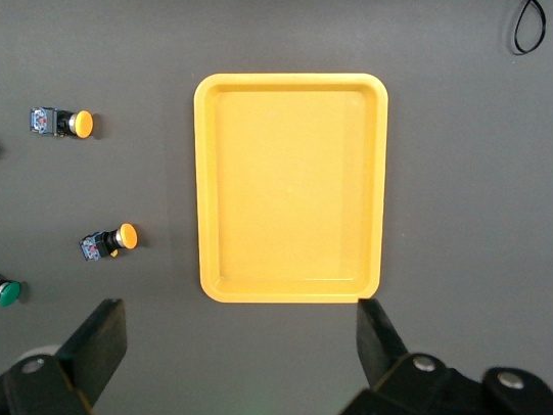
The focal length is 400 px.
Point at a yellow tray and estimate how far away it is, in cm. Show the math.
Pixel: (290, 187)
Opposite edges: (290, 74), (290, 303)
Span in the image = 303 - 74 = 229 px
Physical span ~ 33.2 cm
Depth = focal length * physical span / span in the image = 400 * 33.2 / 229 = 58.0 cm
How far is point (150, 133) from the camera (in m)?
0.582
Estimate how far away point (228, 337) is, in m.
0.633
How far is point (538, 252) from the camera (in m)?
0.596
